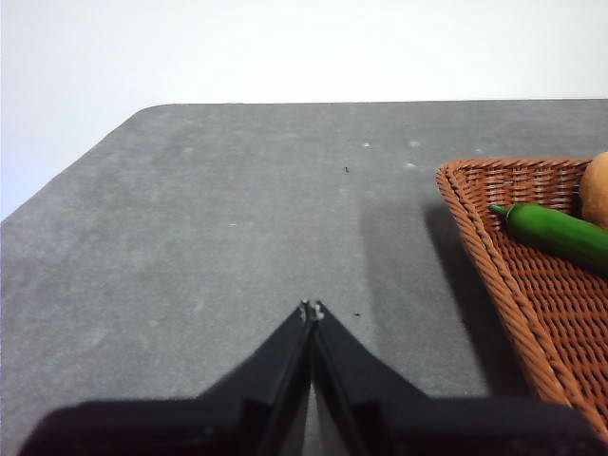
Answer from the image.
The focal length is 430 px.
How far apart, point to point, are pixel <220, 330> and pixel <20, 211>? (in cm) -> 28.5 cm
Which one is deeper in the image, pixel <449, 29> or pixel <20, 211>? -> Pixel <449, 29>
How far away from the viewer does pixel <220, 330> sit? (in cm) -> 29.1 cm
does the camera sit more than 50 cm from pixel <47, 376> -> No
Guess how far pixel <449, 28> is from the lens. (in cm) -> 66.4 cm
